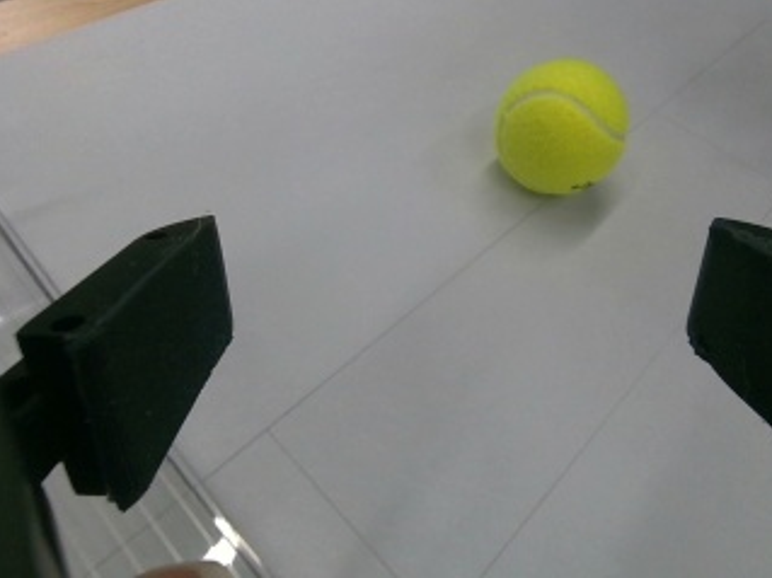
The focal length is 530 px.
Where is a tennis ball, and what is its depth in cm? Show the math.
Location: (562, 112)
Opposite edges: (562, 61), (562, 194)
Size in pixels = 194 - 61 = 133 px
Physical size ≈ 6.3 cm
Depth = focal length × physical size / size in pixels = 530 × 6.3 / 133 = 25.1 cm
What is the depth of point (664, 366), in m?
0.23
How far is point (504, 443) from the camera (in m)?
0.20
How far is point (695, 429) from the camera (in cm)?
21.4
